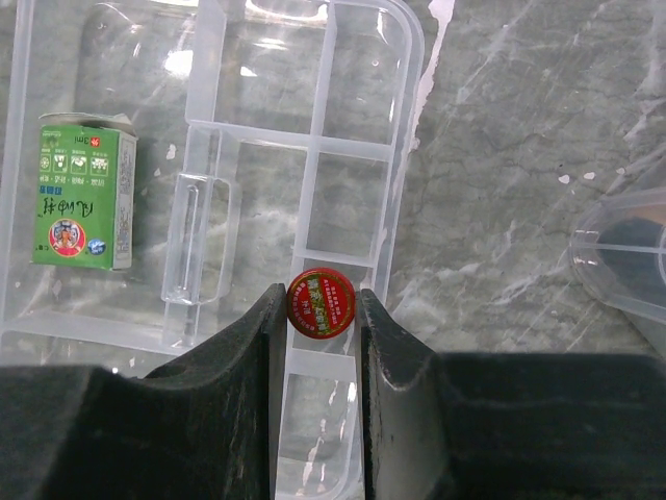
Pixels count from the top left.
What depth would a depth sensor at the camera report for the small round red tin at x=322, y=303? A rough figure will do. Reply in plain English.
Around 15 cm.
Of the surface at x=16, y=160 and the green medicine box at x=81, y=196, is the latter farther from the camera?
no
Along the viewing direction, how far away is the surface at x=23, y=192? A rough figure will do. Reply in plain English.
About 19 cm from the camera.
